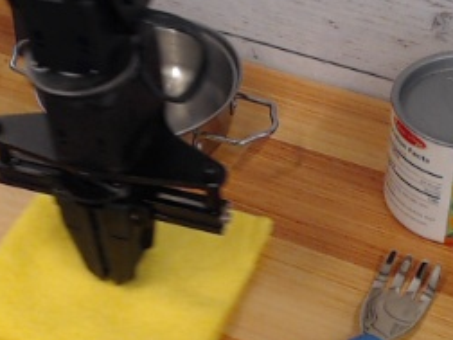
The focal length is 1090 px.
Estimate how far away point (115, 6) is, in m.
0.36
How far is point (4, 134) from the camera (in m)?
0.43
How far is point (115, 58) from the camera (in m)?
0.39
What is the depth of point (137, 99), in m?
0.41
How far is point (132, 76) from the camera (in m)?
0.41
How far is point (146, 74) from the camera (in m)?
0.42
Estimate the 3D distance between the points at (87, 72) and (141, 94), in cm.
3.8
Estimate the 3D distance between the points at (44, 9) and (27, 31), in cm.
1.3
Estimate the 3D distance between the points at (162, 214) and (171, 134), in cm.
3.3
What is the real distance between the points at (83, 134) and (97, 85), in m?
0.03
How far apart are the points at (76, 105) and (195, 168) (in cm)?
5.1
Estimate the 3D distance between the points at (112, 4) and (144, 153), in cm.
7.3
